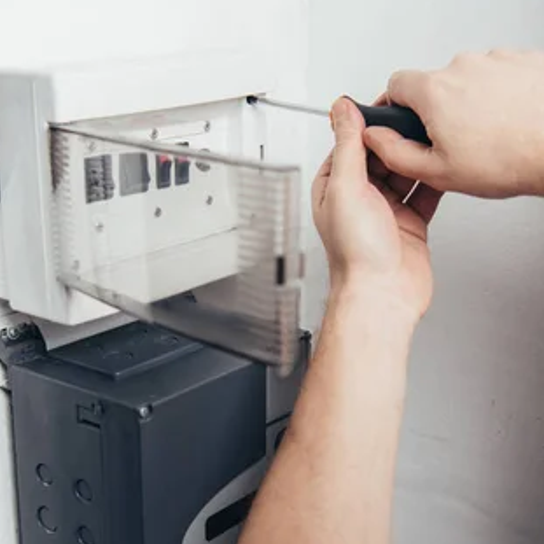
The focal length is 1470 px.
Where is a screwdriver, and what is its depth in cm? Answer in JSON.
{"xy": [368, 112], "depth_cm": 100.3}
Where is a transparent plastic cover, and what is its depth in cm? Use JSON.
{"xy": [181, 235], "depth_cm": 98.2}
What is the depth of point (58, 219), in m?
0.990
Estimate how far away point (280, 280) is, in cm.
87.6
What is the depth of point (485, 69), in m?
0.996
